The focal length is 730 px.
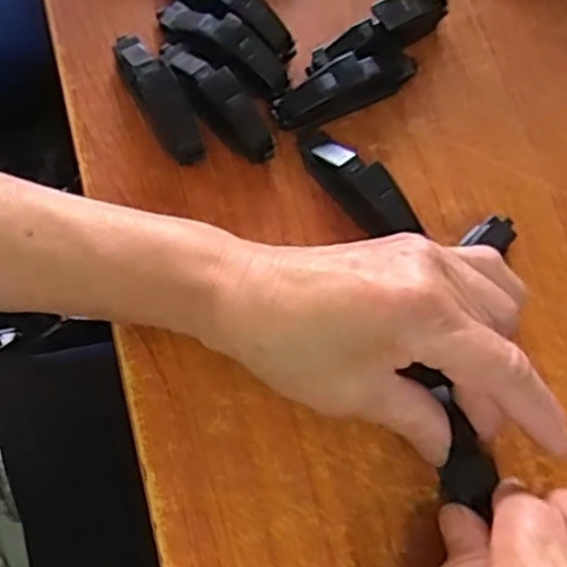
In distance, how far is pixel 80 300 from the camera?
12.28 inches

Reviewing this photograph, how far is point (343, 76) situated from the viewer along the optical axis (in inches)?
14.98

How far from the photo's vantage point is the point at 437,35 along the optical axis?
16.71 inches

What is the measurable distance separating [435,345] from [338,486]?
8.9 cm

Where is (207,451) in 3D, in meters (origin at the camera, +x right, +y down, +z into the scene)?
(-0.035, 0.077, 0.325)

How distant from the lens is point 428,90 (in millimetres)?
410

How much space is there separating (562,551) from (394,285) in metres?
0.107

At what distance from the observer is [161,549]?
1.006 ft

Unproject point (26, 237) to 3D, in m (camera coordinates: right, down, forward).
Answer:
(-0.111, -0.020, 0.303)

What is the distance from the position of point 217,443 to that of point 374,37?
0.222 meters

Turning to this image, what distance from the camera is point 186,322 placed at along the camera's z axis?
31.1 centimetres

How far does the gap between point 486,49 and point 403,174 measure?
9.2 centimetres

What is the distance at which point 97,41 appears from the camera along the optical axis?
15.44 inches

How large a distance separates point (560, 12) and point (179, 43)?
0.211 metres

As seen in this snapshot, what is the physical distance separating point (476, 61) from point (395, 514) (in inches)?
9.61

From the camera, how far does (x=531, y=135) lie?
0.410 meters

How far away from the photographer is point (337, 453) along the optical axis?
33.4 cm

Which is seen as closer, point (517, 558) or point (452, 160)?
point (517, 558)

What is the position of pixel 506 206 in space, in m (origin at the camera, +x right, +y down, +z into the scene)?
(0.108, -0.036, 0.394)
